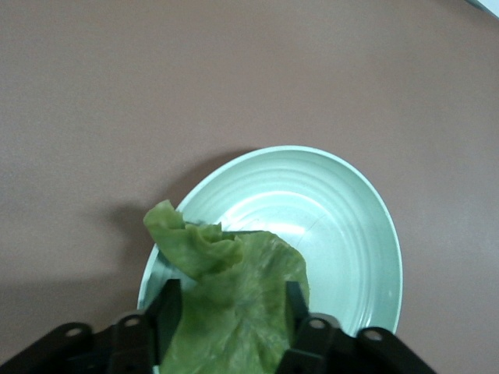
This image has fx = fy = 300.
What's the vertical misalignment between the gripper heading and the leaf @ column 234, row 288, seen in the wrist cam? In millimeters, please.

You need 8 mm up.

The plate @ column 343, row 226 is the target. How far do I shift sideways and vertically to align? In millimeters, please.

Translate 79 mm right and 29 mm up.

